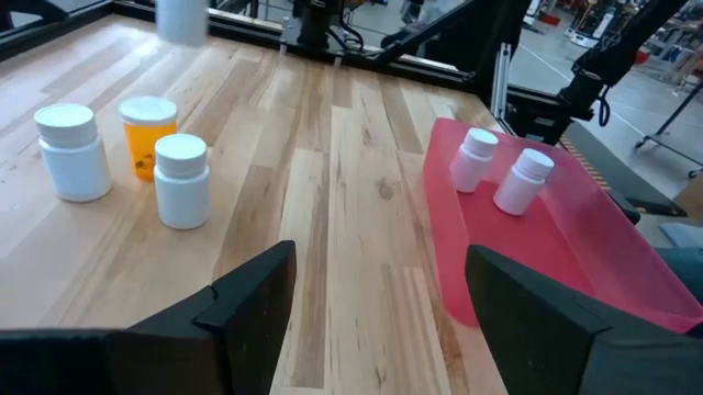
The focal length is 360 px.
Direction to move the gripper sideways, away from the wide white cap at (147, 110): right.
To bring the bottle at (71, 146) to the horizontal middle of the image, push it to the right.
